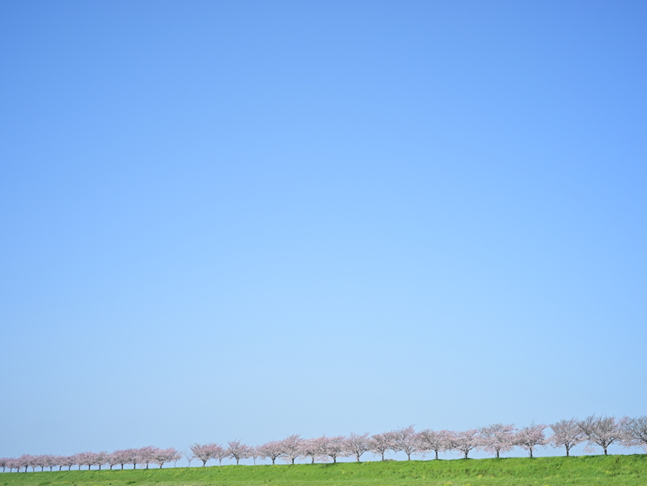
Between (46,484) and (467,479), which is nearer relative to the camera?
(467,479)

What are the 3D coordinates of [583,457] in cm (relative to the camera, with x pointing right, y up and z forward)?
(2884, -2377, 6587)

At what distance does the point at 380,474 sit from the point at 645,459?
97.5ft

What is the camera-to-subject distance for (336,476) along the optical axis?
75546mm

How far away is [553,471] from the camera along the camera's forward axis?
62874 mm

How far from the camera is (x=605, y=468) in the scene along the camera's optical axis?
2365 inches

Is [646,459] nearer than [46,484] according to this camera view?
Yes

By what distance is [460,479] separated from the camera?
63.3m

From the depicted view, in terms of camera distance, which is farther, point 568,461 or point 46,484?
point 46,484

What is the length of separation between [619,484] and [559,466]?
529 inches

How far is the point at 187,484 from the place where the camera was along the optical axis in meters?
75.4

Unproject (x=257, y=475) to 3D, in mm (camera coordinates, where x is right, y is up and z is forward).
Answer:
(-8747, -30663, 80175)

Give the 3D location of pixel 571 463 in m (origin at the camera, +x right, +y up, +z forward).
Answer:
(26.93, -23.93, 64.56)

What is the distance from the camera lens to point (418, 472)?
7181 cm

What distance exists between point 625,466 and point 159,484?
5478 centimetres

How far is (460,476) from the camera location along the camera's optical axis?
6624 cm

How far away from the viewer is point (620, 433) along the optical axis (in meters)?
72.4

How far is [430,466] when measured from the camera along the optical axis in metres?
73.9

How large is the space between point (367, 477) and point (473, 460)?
1334 centimetres

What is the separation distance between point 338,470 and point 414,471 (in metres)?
11.5

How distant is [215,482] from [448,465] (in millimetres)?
28706
